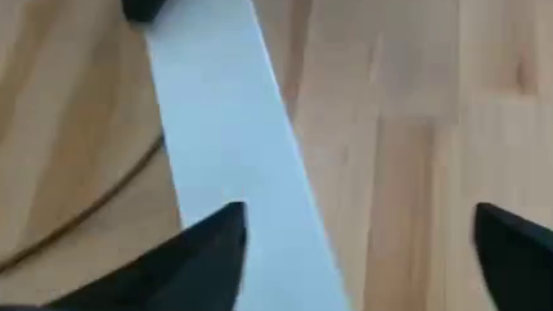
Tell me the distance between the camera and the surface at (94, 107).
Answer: 24.9 cm.
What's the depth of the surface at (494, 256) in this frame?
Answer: 9.0 cm.
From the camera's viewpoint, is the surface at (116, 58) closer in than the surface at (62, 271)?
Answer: No.
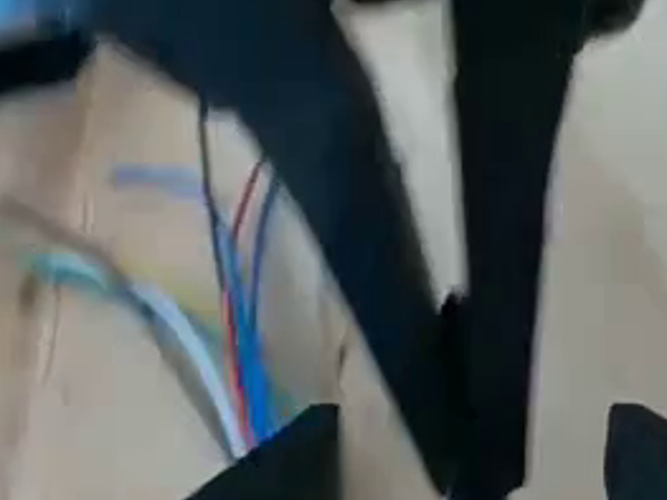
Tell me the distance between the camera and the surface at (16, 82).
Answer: 15.6 cm.
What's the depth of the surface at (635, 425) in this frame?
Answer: 9.9 cm.
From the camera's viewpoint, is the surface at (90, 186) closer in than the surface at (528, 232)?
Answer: No.
